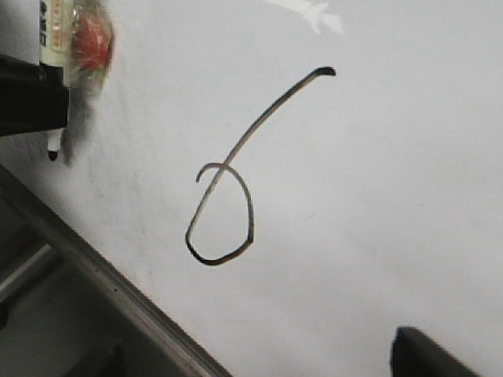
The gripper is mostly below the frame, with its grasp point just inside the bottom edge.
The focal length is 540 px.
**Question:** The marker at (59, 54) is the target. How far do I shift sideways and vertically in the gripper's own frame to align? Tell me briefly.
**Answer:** You'd move 9.7 cm left and 5.5 cm up.

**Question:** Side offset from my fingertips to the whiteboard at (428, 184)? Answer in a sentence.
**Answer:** The side-to-side move that centers the gripper on the whiteboard at (428, 184) is 6.0 cm right.

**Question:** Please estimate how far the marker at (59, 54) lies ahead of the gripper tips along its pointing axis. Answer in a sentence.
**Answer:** Projected onto the approach axis, the distance from the fingertips to the marker at (59, 54) comes to 18.9 cm.

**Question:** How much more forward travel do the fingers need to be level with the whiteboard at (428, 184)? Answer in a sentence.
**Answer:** Depth-wise, along the approach, the whiteboard at (428, 184) lies in front of the fingers by 8.6 cm.

